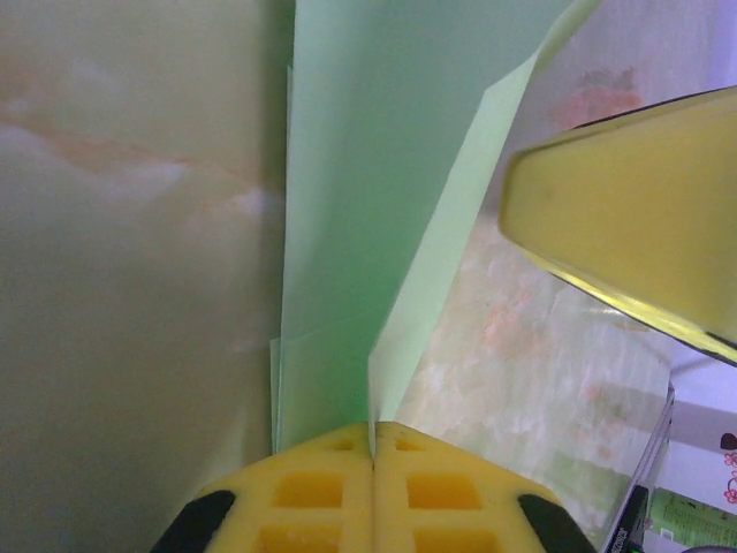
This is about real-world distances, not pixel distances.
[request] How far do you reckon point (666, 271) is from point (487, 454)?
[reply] Straight line: 10.6 cm.
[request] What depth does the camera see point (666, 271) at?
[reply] I'd estimate 6.8 cm.
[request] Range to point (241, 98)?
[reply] It's about 6.8 cm away.
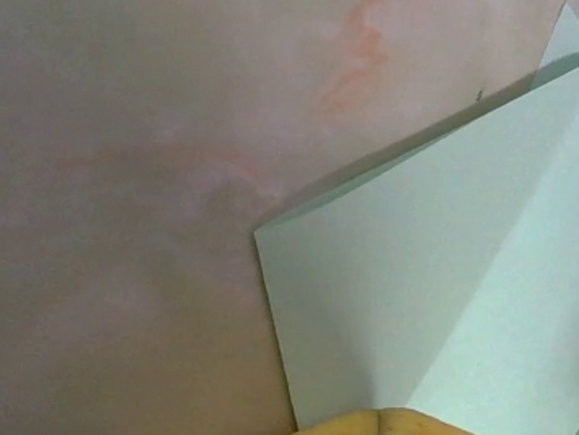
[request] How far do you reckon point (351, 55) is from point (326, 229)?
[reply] Straight line: 2.1 cm.
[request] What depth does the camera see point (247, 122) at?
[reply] I'd estimate 6.8 cm.
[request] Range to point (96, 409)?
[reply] It's about 6.5 cm away.
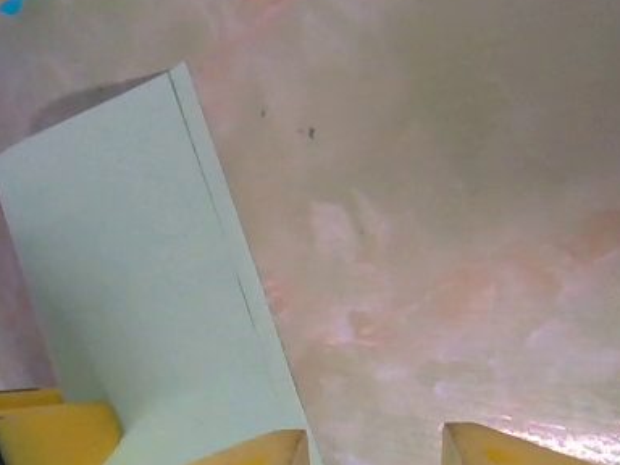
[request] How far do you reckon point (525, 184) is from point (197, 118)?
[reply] Straight line: 9.9 cm.
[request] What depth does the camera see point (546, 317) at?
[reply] I'd estimate 12.8 cm.
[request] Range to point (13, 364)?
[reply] It's about 29.9 cm away.
